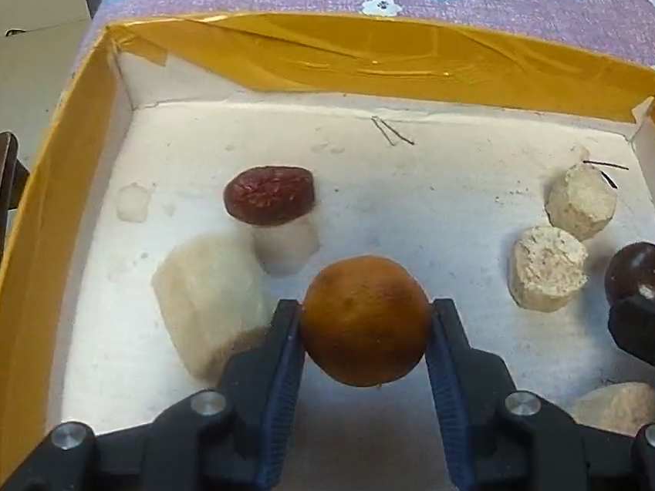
1. Does the orange fruit at (x=365, y=321) fail to be farther from the camera than the small white block at (x=284, y=246)?
Yes
2. Which wording, closer to or farther from, turns 'the red date is ___ the lens than the orange fruit at (x=365, y=321)' into an incorrect statement?
Closer to
3. If each object's y is its pixel distance from the top edge of the image, which is farther from zero, the small white block at (x=284, y=246) or the orange fruit at (x=365, y=321)?
The orange fruit
4. If pixels are streamed from the bottom row upward, does the red date arrive after the orange fruit at (x=365, y=321)?
Yes
